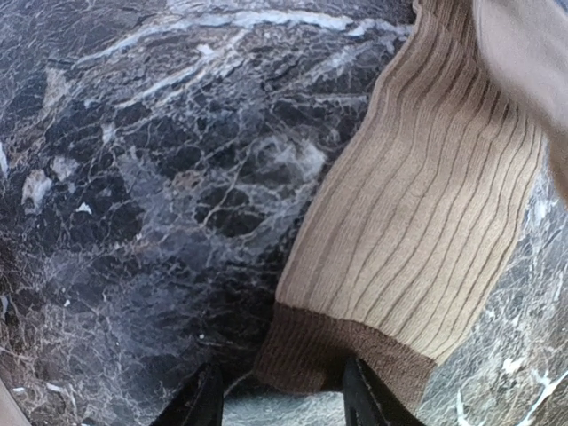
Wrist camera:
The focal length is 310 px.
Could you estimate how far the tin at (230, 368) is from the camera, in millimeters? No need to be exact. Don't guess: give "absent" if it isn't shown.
absent

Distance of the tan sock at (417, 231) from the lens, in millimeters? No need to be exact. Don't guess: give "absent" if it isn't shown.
about 89mm

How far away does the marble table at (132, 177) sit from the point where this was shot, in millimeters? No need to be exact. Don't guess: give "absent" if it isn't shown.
about 85mm

